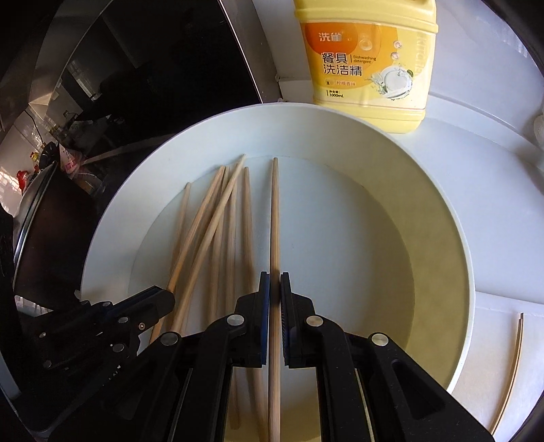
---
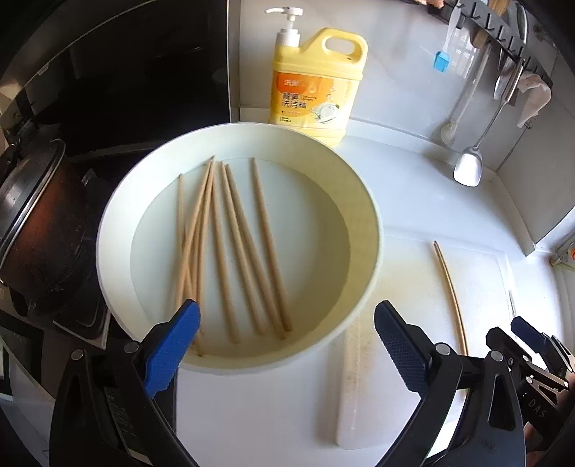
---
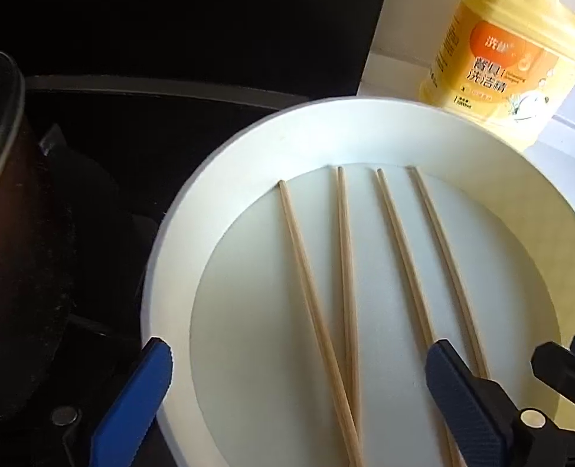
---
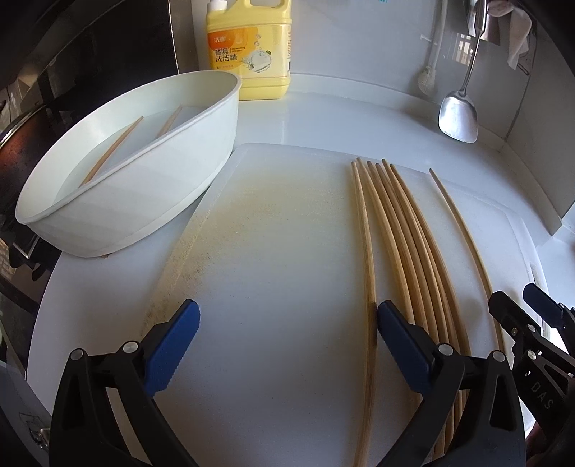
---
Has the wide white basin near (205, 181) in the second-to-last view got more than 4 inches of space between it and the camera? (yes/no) Yes
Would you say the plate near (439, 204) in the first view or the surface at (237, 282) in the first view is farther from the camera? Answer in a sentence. The surface at (237, 282) in the first view is further.
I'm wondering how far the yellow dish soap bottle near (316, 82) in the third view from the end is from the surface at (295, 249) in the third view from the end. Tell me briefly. About 9.7 inches.
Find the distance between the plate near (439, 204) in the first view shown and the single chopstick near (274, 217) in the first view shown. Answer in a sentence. I get 4.6 inches.
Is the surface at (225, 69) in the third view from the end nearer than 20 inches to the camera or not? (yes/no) Yes
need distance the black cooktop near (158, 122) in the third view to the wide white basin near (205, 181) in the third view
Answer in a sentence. I get 6.6 inches.
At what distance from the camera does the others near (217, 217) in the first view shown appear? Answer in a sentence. That's 6.8 inches.
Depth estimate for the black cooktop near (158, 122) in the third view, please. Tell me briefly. Roughly 12.2 inches.
